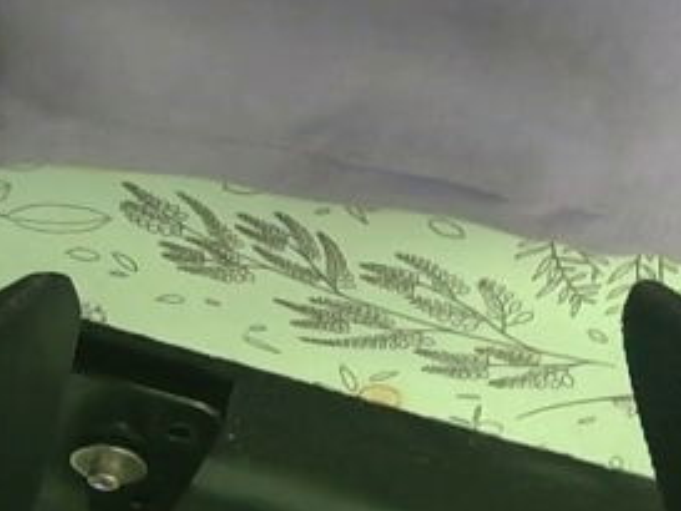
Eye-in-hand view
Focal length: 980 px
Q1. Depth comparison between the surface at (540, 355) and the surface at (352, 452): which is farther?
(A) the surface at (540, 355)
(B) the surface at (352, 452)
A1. B

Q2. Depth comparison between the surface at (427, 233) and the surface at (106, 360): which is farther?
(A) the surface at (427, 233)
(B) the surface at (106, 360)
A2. B

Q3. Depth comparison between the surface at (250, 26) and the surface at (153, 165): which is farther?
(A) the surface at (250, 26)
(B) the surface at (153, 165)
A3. B

